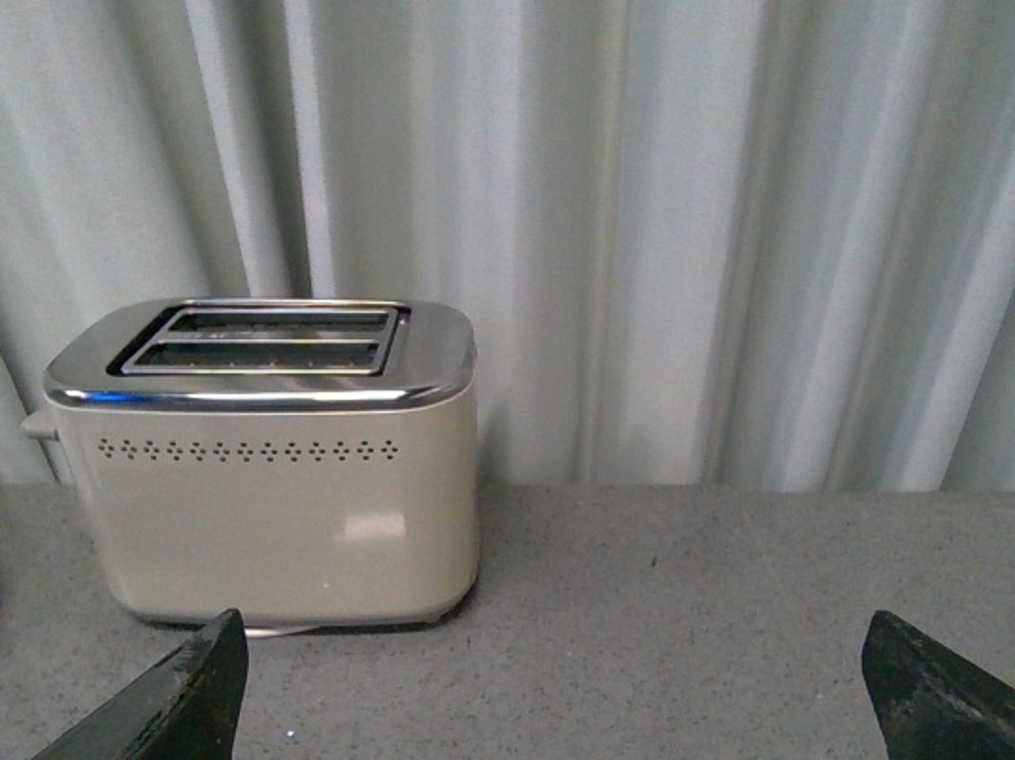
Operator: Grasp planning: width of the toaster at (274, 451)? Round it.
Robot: 24 cm.
